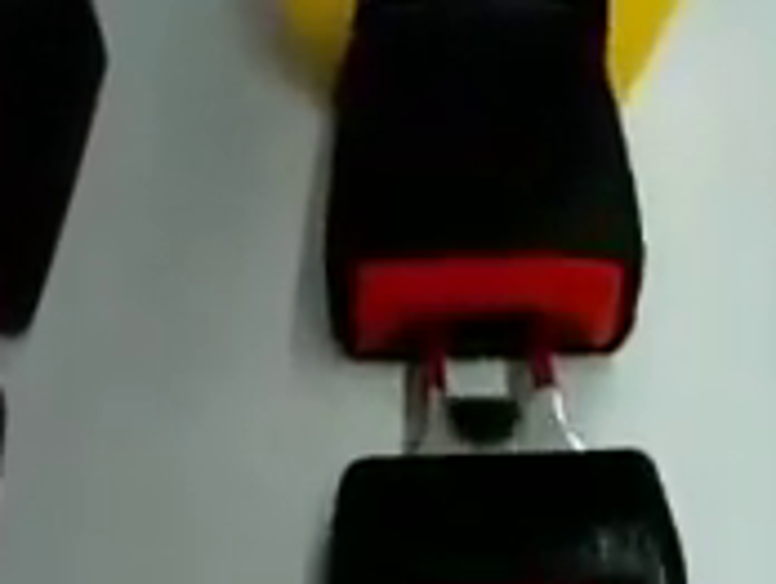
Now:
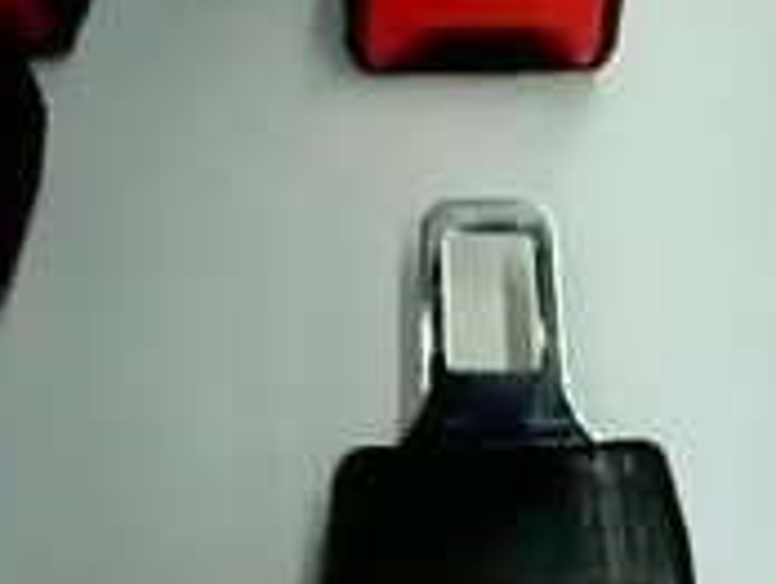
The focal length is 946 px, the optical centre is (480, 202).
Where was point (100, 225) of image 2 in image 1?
[64, 529]
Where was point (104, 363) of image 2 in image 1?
out of view
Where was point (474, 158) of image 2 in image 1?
hidden
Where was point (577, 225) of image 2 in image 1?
hidden
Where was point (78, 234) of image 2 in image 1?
[41, 538]
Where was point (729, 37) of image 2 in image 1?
[756, 303]
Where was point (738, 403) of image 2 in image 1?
out of view
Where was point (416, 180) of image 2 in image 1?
hidden
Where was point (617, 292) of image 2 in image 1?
out of view
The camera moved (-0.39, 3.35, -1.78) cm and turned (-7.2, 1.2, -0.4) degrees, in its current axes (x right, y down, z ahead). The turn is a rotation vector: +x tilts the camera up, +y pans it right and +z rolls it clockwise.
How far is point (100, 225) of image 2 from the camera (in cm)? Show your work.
Same point in image 1: (64, 529)
Lens distortion: too large to triangulate
Depth by eye ≈ 16.8 cm
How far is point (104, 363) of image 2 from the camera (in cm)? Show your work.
Same point in image 1: out of view, so can't triangulate
Depth by eye ≈ 15.5 cm
